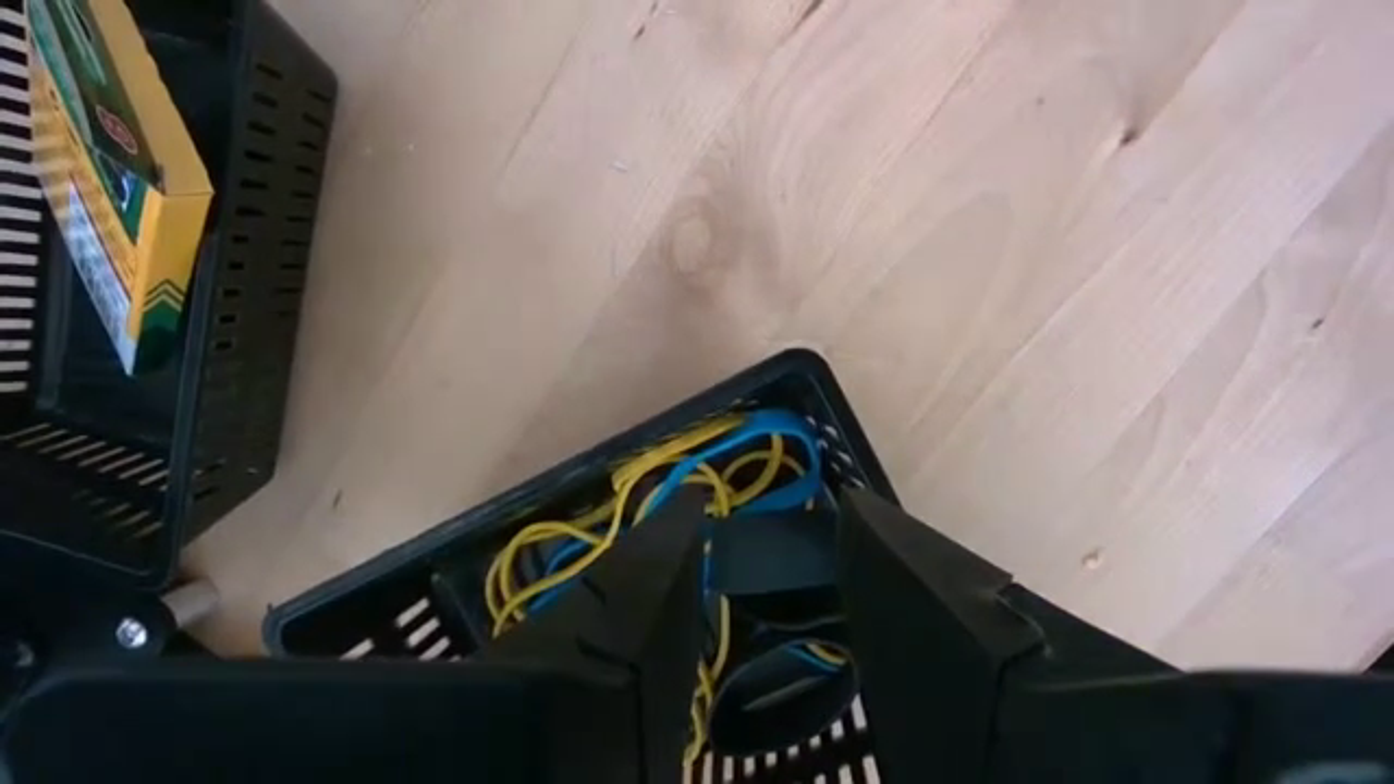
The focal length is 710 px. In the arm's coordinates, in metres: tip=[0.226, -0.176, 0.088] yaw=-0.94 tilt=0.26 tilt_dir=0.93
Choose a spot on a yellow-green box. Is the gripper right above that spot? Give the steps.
Yellow-green box: at (120, 186)
Going straight down, the gripper lands at: (765, 442)
Offset right in the image ≈ -0.146 m
Offset up in the image ≈ 0.062 m
Image right, in the arm's axes = (cos(yaw), sin(yaw)) = (cos(-0.94), sin(-0.94)) = (0.590, -0.808)
Image up, in the arm's axes = (-sin(yaw), cos(yaw)) = (0.808, 0.590)
Move = offset right * image right + offset up * image up = -0.146 * (0.590, -0.808) + 0.062 * (0.808, 0.590) = (-0.036, 0.155) m
Goal = tip + move = (0.226, -0.176) + (-0.036, 0.155) = (0.190, -0.021) m
Length of the move = sqrt((-0.036)^2 + 0.155^2) = 0.159 m
Lined up (within 0.02 m)? 0.159 >= 0.02, so no
